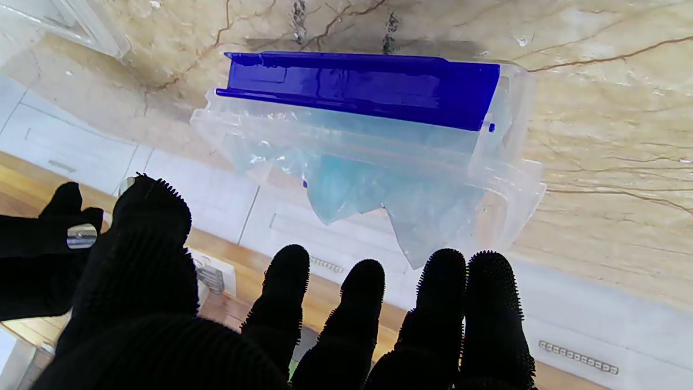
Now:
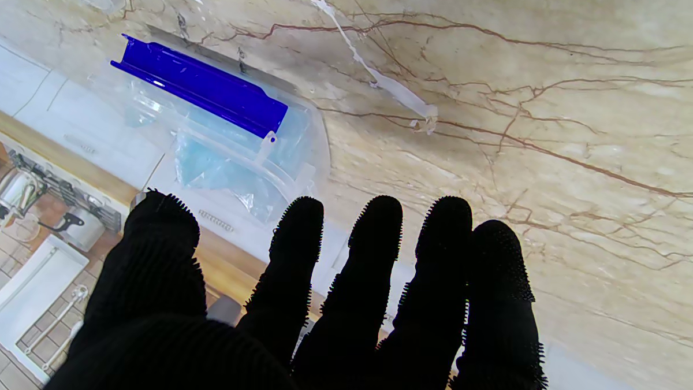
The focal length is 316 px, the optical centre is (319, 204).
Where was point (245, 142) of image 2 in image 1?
[441, 142]
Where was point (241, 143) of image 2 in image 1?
[435, 145]
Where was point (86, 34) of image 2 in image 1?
[172, 87]
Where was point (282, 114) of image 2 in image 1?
[494, 82]
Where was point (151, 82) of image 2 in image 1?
[272, 100]
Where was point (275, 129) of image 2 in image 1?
[487, 110]
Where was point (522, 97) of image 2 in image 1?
out of view
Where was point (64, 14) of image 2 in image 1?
[148, 72]
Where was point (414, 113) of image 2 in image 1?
out of view
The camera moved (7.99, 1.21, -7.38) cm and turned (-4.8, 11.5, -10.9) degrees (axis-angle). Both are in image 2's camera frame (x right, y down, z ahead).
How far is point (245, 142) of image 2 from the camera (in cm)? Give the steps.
In image 1: (441, 142)
Lens distortion: small
Without the rotation = (441, 142) rotated by (4.8, -11.5, 10.9) degrees = (386, 136)
Disparity in x = 386 - 245 = 141 px
Pixels from centre = 386 - 319 = 67 px
Depth = (focal length * move right - pixels from centre * move ahead) / disparity = (316 * 7.99 - 67 * (-7.38)) / 141 = (2524.84 - (-494.46)) / 141 = 3019.3 / 141 = 21.4 cm
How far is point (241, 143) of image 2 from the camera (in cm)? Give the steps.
In image 1: (435, 145)
Lens distortion: small
Without the rotation = (435, 145) rotated by (4.8, -11.5, 10.9) degrees = (380, 138)
Disparity in x = 380 - 241 = 139 px
Pixels from centre = 380 - 319 = 61 px
Depth = (focal length * move right - pixels from centre * move ahead) / disparity = (316 * 7.99 - 61 * (-7.38)) / 139 = (2524.84 - (-450.18)) / 139 = 2975.02 / 139 = 21.4 cm
